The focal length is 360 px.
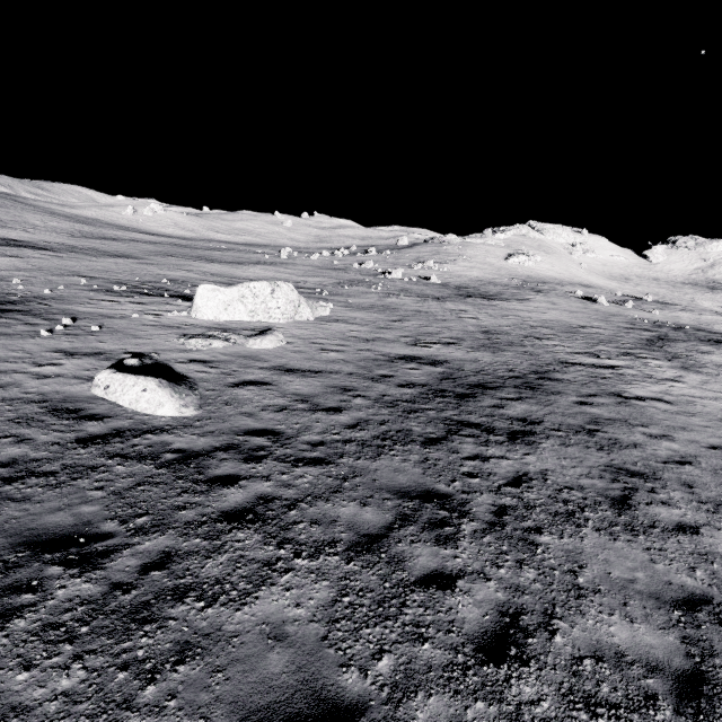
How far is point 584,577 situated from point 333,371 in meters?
9.71

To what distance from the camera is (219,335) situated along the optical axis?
15547 mm

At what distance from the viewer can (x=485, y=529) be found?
6.41 m

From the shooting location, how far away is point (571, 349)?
22609mm

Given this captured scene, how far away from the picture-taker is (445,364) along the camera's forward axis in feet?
54.9

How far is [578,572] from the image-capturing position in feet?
18.7

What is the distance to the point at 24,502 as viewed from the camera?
18.7 feet

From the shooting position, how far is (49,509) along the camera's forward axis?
5633 millimetres

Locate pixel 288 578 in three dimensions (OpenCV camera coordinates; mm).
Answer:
(-994, 2968, 4934)

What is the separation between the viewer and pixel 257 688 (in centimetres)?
365

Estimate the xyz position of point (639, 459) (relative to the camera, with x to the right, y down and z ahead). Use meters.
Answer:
(7.71, 2.74, 10.01)

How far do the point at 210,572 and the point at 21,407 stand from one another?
7151 millimetres

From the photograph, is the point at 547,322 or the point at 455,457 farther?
the point at 547,322

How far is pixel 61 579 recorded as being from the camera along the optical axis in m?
4.54

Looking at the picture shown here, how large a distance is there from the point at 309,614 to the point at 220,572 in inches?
53.5

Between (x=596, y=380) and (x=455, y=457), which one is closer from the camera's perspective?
(x=455, y=457)

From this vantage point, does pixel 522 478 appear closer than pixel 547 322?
Yes

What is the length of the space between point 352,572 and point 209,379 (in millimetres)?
8172

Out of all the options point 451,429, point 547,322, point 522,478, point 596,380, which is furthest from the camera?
point 547,322

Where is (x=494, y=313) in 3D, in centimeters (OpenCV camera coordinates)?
(1216, -436, 3284)

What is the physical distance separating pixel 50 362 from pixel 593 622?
1445 cm

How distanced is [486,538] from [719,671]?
117 inches

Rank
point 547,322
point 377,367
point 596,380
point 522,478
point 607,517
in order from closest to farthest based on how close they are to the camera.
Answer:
point 607,517 < point 522,478 < point 377,367 < point 596,380 < point 547,322
